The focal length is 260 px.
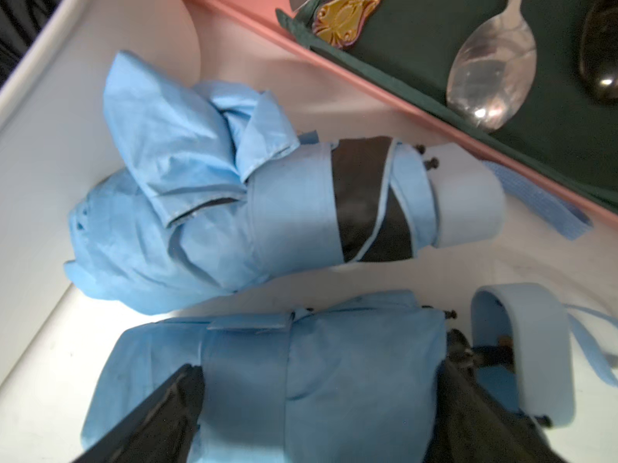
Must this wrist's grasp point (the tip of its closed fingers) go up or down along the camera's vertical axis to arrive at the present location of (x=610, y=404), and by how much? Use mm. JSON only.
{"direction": "down", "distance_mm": 29}

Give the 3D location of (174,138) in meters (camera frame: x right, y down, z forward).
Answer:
(-0.045, -0.029, 0.088)

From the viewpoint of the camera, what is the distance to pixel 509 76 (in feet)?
0.402

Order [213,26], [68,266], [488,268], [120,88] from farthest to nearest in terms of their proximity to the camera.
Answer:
[213,26] → [488,268] → [68,266] → [120,88]

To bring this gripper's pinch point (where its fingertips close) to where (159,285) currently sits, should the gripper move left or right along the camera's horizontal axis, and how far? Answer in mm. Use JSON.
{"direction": "left", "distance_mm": 58}

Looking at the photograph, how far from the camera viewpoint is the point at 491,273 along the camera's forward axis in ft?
0.430

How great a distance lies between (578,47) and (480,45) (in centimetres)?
4.9

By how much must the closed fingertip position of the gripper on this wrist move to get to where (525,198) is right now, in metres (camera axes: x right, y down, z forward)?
(0.101, -0.064, 0.027)

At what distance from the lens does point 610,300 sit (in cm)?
12.3

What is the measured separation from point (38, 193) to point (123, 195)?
0.110ft

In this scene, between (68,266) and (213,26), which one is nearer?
(68,266)

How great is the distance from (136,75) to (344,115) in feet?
0.318

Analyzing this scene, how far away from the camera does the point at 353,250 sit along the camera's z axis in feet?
0.308

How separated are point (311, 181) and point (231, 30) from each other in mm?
125

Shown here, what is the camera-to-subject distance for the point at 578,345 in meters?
0.125

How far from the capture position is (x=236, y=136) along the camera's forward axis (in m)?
0.094

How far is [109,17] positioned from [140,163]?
0.149 feet

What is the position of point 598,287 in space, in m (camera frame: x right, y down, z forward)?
(0.144, 0.026, 0.124)

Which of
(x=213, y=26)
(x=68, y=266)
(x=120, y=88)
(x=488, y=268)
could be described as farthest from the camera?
(x=213, y=26)

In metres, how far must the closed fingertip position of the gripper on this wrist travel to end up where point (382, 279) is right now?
0.060

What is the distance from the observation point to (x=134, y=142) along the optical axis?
88 mm

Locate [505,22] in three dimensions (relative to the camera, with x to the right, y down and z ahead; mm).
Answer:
(95, -95, 122)

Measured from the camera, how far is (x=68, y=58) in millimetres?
84

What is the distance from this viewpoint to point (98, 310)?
0.523 feet

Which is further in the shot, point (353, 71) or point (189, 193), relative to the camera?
point (353, 71)

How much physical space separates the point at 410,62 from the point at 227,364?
15.5cm
